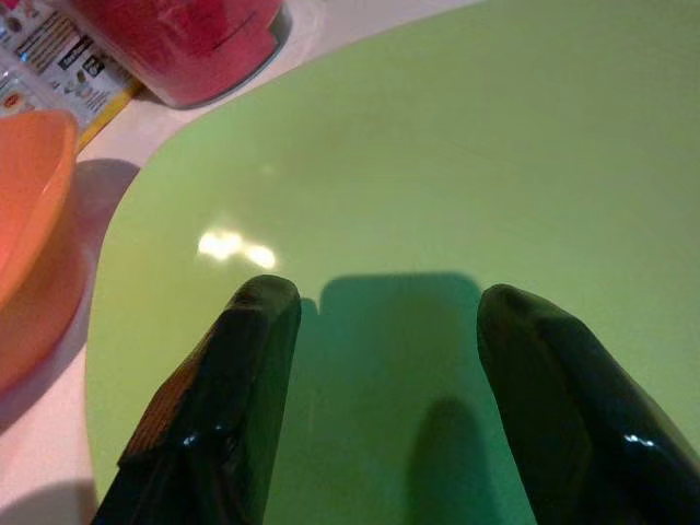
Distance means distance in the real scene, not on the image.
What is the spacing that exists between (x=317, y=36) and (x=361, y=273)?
191 mm

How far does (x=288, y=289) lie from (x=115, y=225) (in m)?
0.117

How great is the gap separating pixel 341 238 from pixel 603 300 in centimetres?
7.8

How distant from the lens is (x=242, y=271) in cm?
15.9

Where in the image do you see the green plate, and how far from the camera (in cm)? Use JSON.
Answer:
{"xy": [438, 153], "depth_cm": 15.0}

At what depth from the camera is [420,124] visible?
0.160m

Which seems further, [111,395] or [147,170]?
[147,170]

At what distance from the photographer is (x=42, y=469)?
0.173 meters

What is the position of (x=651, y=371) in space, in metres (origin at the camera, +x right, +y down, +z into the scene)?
(0.064, 0.023, 0.094)

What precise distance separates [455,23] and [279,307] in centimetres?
13.8

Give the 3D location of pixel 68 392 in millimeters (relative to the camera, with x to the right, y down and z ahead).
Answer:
(-119, 55, 187)

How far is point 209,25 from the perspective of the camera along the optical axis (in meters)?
0.248

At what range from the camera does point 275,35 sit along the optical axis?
27.6 centimetres

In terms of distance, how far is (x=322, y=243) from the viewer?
151 mm

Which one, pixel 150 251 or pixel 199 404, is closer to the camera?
pixel 199 404

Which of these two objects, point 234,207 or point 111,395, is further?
point 234,207

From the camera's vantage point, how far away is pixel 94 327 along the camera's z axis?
0.157 meters

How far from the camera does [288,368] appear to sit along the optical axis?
0.292 feet
